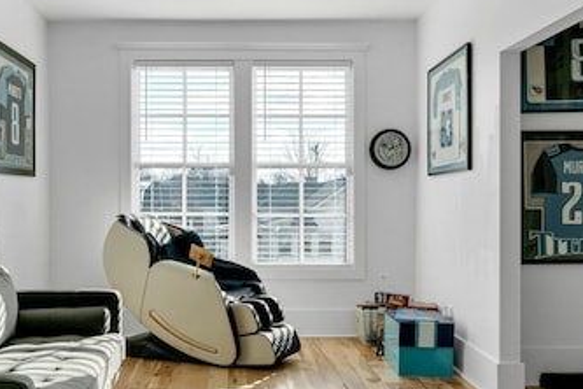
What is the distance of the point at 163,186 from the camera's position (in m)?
6.27

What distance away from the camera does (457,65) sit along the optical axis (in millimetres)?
5184

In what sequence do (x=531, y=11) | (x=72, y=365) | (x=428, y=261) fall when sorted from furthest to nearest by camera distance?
1. (x=428, y=261)
2. (x=531, y=11)
3. (x=72, y=365)

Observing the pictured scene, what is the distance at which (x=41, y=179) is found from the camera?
5856 millimetres

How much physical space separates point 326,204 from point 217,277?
4.07 feet

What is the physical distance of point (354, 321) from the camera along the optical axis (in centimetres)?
629

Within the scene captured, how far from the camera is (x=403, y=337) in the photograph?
5039mm

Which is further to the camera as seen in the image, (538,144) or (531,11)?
(538,144)

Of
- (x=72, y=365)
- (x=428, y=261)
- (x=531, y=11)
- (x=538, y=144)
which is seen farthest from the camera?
(x=428, y=261)

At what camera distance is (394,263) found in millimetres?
6373

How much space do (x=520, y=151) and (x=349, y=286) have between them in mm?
2248

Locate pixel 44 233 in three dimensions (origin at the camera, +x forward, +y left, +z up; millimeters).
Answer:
(5966, 2053, -328)

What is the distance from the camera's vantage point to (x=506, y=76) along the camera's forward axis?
14.5 ft

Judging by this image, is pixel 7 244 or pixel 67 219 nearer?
pixel 7 244

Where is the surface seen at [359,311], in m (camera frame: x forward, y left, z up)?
(6.08, -0.56, -0.96)

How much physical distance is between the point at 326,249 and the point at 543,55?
2.44m

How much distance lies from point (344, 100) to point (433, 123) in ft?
2.98

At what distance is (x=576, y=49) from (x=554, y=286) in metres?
1.52

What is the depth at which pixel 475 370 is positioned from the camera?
189 inches

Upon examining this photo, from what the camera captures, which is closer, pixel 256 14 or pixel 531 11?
pixel 531 11

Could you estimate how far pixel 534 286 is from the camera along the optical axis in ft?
15.8

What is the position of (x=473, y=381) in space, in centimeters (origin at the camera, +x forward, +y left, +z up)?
(483, -118, -121)

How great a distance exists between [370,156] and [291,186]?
0.72 meters
